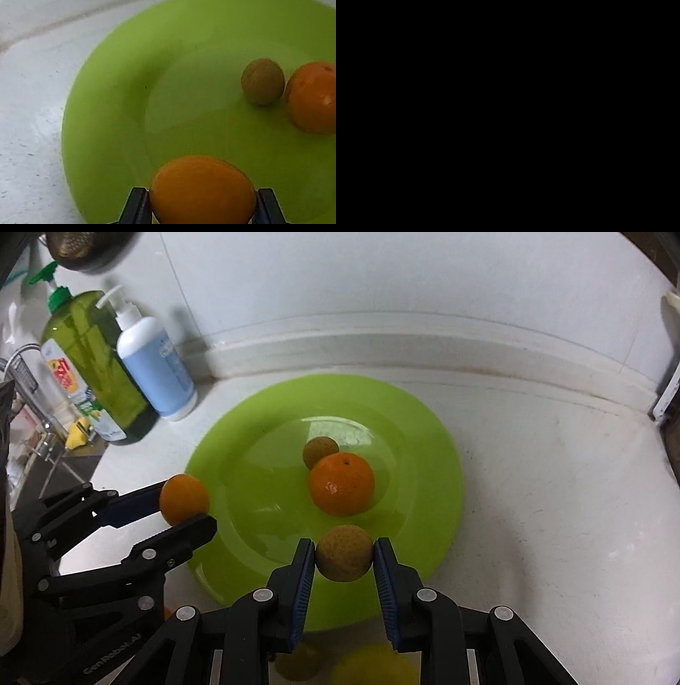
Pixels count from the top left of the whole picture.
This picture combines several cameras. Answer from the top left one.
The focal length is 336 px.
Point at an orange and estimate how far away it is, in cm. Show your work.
Location: (203, 199)
Opposite edges: (153, 178), (248, 222)
Apparent span = sqrt((248 - 153)^2 + (222 - 178)^2) = 105 px
Real span ≈ 3.5 cm
Distance = focal length * real span / apparent span = 336 * 3.5 / 105 = 11.2 cm
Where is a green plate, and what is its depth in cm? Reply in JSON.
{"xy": [107, 135], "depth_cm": 17.7}
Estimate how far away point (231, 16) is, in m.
0.237
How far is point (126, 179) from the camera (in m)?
0.164
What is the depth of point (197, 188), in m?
0.104
